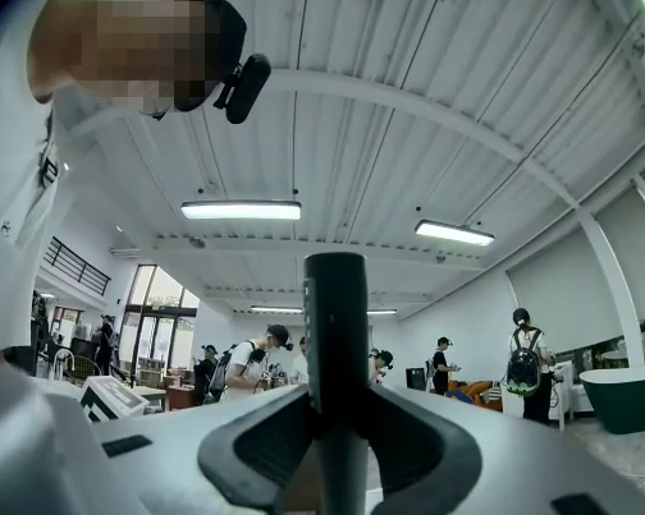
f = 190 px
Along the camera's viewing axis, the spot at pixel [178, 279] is 3.29 meters out.
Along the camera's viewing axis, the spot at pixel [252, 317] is 5.75 meters out.
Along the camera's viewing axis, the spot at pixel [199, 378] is 2.75 meters out.
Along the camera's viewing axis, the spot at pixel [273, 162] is 1.74 meters out.
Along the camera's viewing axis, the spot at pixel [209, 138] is 1.49 meters out.
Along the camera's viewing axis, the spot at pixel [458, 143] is 1.43 meters out.
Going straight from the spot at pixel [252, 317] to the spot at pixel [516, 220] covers 6.71 meters.
